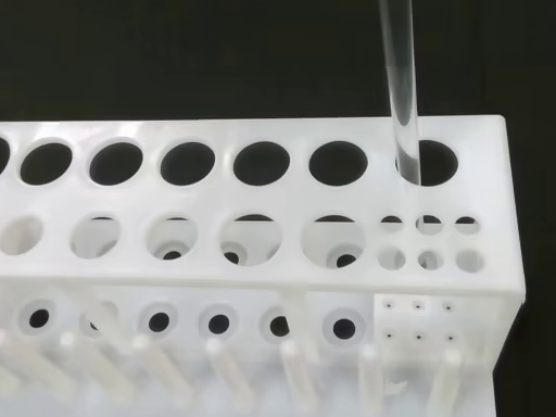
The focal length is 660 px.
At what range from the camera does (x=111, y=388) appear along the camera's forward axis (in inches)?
11.00

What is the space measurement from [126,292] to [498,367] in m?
0.168

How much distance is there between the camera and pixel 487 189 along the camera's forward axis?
0.744 feet

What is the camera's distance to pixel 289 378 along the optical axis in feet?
0.810

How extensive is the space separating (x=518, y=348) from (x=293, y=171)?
0.414ft

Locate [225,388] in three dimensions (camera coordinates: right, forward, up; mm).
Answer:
(-23, 287, -77)

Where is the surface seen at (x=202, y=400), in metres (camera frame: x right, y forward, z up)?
(-0.032, 0.286, -0.082)

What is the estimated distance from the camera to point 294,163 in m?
0.242

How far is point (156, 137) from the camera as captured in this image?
25.7 centimetres

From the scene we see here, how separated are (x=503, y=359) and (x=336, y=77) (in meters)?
0.174

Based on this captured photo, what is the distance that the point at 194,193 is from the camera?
0.240m

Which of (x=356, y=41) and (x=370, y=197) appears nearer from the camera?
(x=370, y=197)

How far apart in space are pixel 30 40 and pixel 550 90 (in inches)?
12.15

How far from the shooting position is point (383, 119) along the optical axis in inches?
9.69

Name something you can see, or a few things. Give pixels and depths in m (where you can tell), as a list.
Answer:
- clear glass rod (396, 48)
- white test tube rack (192, 254): 0.227 m

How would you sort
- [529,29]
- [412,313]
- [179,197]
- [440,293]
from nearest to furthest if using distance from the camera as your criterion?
[440,293] < [179,197] < [412,313] < [529,29]

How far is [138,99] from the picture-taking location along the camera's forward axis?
381 mm

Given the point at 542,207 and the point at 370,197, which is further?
the point at 542,207
